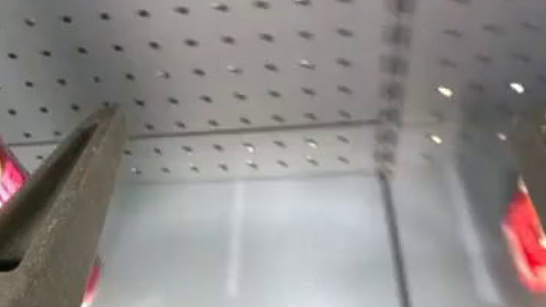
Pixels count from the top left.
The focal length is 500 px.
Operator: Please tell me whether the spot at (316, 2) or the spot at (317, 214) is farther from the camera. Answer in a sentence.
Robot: The spot at (317, 214) lies farther out.
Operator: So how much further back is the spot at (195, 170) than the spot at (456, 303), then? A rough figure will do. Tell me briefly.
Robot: 8 cm more distance.
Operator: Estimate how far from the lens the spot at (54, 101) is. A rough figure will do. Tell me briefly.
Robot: Roughly 37 cm from the viewpoint.
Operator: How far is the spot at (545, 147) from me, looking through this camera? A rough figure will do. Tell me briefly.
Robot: Approximately 10 cm.
